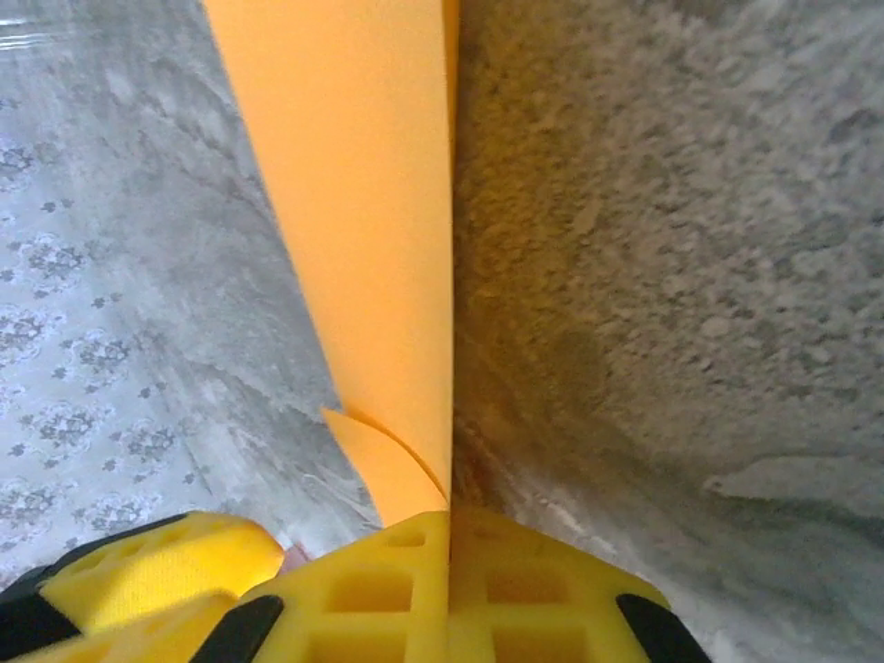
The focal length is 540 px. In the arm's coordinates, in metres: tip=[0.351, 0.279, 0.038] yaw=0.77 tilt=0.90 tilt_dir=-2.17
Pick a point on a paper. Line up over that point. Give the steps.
Paper: at (341, 82)
Going straight down, the gripper lands at: (531, 476)
Gap right in the image ≈ -0.046 m
Gap up in the image ≈ 0.066 m
Image right, in the arm's axes = (cos(yaw), sin(yaw)) = (cos(0.77), sin(0.77)) = (0.718, 0.696)
Image up, in the arm's axes = (-sin(yaw), cos(yaw)) = (-0.696, 0.718)
Move = gap right * image right + gap up * image up = -0.046 * (0.718, 0.696) + 0.066 * (-0.696, 0.718) = (-0.079, 0.015) m
Target = tip + move = (0.351, 0.279) + (-0.079, 0.015) = (0.272, 0.294) m
Length of the move = sqrt((-0.079)^2 + 0.015^2) = 0.080 m
Lined up already (within 0.02 m)? 0.080 >= 0.02, so no
